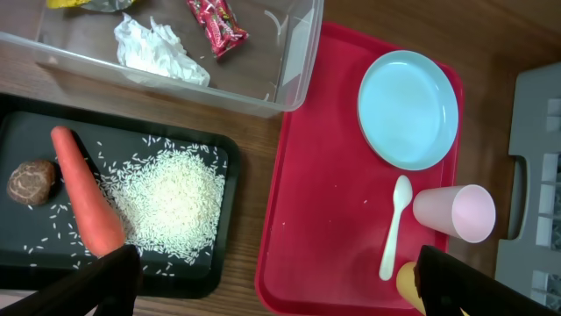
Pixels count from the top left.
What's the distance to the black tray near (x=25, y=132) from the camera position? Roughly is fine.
I'd say 31cm.
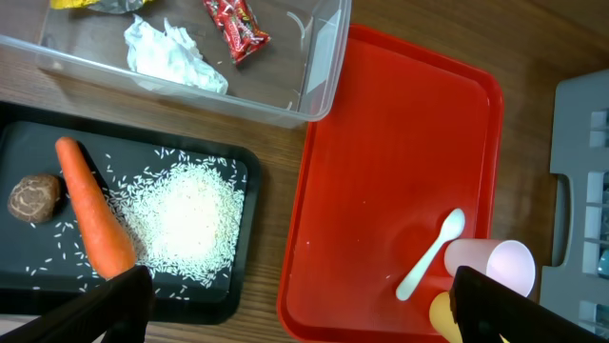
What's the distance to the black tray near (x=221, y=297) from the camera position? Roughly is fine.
I'd say 35cm.
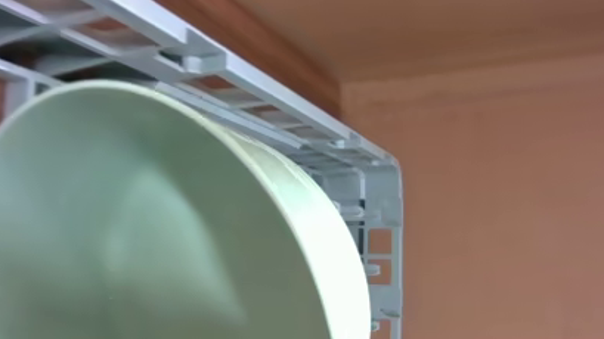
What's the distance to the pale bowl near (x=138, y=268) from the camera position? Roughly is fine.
I'd say 15cm.
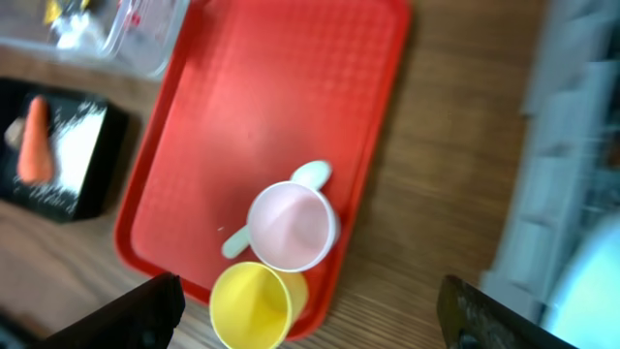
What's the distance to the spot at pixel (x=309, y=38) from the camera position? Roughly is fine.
I'd say 39cm.
